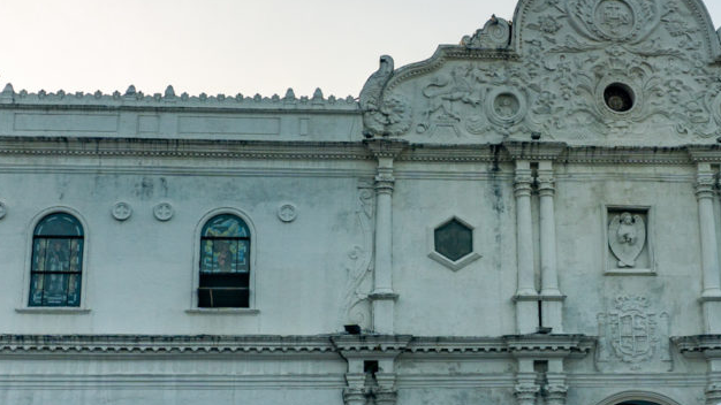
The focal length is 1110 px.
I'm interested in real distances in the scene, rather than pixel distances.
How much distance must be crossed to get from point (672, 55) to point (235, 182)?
37.9ft

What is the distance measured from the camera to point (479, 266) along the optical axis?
26818 millimetres

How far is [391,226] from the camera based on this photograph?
26842mm

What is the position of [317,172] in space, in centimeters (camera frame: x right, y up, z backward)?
(-101, 74, -2723)

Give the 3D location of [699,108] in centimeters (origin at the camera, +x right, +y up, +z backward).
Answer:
(868, 241, -2774)

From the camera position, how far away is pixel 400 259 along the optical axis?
87.9 feet

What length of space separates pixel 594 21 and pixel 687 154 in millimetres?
4178

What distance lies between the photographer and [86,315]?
26.3 m

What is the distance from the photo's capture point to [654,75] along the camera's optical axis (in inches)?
1099

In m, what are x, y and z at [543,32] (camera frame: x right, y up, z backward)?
(4.69, 4.34, -28.11)

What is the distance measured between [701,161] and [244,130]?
1138cm

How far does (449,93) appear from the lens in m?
27.8

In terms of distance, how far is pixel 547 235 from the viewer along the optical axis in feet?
87.6

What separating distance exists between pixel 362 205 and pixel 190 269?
4339mm

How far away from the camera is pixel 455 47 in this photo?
2796cm

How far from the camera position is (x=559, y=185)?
27.3 metres

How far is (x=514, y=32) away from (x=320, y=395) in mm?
10277

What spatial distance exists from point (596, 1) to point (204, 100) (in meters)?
10.2
